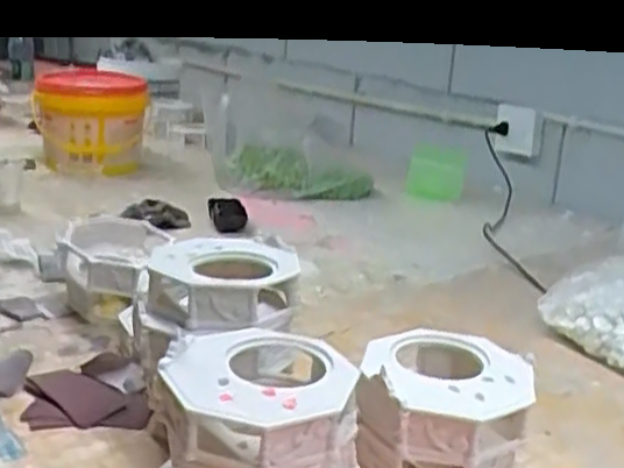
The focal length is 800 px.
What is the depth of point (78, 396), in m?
0.66
